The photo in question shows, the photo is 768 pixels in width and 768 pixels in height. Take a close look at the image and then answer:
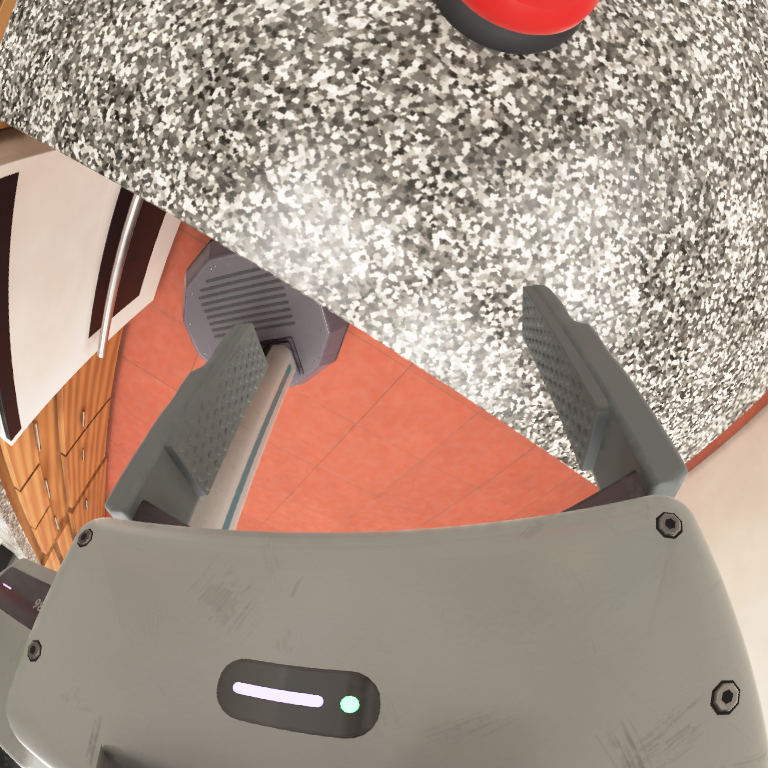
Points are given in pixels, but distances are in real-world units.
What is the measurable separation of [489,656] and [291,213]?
0.919 feet

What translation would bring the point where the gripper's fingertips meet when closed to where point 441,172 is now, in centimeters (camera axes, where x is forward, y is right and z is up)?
(8.6, 3.8, 12.2)

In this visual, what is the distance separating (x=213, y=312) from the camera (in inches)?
40.61

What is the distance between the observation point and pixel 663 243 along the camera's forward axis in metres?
0.240

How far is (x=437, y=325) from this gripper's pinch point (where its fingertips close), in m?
0.166

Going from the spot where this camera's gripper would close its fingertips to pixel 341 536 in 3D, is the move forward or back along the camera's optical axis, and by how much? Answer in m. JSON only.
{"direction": "back", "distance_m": 0.095}

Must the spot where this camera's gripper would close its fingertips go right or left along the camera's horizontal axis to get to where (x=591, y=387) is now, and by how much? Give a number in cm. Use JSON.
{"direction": "right", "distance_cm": 4.8}

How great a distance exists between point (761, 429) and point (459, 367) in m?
2.330

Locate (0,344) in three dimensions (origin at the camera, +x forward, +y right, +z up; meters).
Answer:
(0.450, -0.711, 0.073)

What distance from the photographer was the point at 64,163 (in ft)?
1.280

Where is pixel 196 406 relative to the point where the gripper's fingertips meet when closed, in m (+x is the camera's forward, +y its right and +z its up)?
(-0.041, -0.056, -0.028)

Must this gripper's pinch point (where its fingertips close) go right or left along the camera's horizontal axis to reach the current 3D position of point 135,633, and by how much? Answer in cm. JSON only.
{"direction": "left", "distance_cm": 3.5}

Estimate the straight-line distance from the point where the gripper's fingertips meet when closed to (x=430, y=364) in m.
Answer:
0.186

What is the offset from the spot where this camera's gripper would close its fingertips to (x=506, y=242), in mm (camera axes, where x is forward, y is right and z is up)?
(113, 89, 82)

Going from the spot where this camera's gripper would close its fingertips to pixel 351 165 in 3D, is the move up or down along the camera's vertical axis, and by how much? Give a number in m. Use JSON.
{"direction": "up", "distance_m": 0.128}

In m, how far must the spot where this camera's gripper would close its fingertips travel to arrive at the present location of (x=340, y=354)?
1.267

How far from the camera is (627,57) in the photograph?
0.158 meters

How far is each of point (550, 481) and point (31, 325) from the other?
2095 millimetres

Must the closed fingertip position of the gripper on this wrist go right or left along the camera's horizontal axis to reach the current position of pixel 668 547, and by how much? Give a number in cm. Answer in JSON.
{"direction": "right", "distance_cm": 3.5}

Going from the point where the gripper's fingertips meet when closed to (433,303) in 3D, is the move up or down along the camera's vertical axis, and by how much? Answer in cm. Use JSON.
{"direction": "up", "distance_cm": 4.1}
